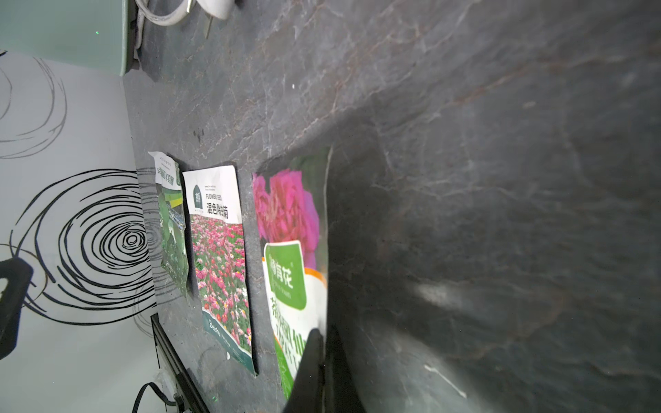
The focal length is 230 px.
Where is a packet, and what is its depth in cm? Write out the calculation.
Location: (212, 188)
Edges: (209, 168), (231, 356)
Size in pixels = sqrt((231 - 209)**2 + (356 - 168)**2) = 189 px
True size ~ 17.1 cm
Distance from the camera = focal length * true size / size in pixels = 230 * 17.1 / 189 = 20.8 cm
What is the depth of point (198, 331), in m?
0.313
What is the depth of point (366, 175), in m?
0.101
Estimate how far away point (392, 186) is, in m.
0.093
